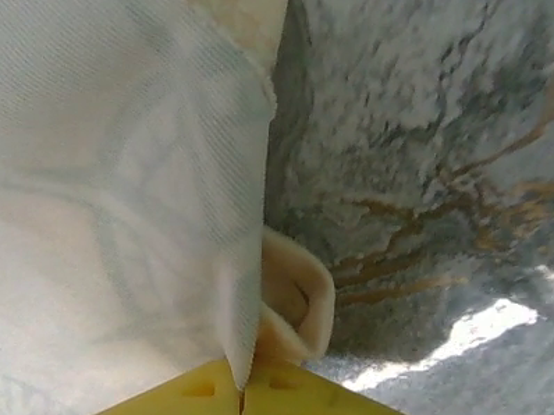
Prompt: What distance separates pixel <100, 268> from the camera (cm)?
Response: 9.7 centimetres from the camera.

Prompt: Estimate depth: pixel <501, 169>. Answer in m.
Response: Close to 0.078 metres.

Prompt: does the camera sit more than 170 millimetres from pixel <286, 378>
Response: no

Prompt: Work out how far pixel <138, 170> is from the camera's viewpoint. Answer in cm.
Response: Looks like 8.7 centimetres.

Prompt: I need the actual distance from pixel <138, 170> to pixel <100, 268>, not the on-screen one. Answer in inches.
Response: Roughly 0.9 inches.

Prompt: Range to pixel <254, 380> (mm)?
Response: Maybe 83 millimetres.

